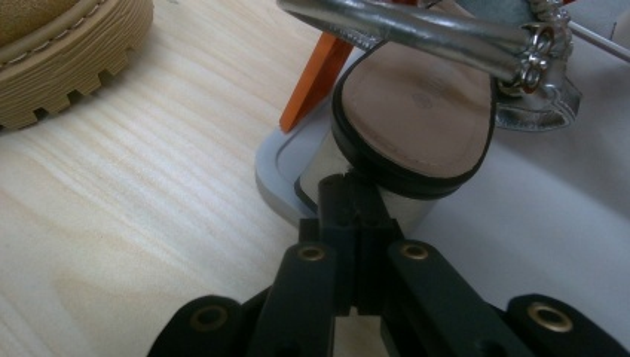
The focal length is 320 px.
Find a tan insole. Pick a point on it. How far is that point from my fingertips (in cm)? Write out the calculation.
Where the fingertips would meet: at (339, 197), depth ≈ 11.2 cm
Tan insole: at (416, 97), depth ≈ 9.5 cm
Ahead = object depth − fingertip depth = 9.5 − 11.2 = -1.7 cm
Right of the fingertips ≈ 2.1 cm
Down from the fingertips ≈ -3.0 cm
Total distance = √(ahead² + right² + down²) = √((-1.7)² + 2.1² + (-3.0)²) = 4.0 cm
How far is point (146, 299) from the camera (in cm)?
12.7
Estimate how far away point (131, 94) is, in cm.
17.1
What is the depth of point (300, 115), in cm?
16.0
